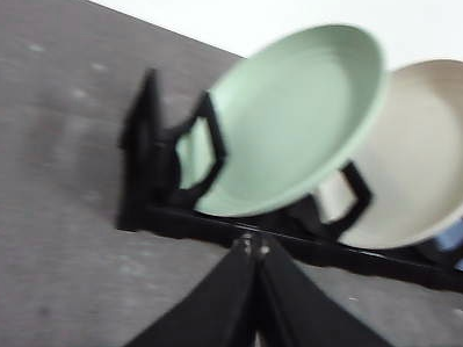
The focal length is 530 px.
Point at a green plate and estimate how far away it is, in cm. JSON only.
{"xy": [288, 122], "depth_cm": 44.3}
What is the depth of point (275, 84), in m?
0.483
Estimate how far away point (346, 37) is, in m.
0.445
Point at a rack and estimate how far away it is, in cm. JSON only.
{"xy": [270, 226], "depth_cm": 44.0}
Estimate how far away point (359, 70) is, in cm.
42.5
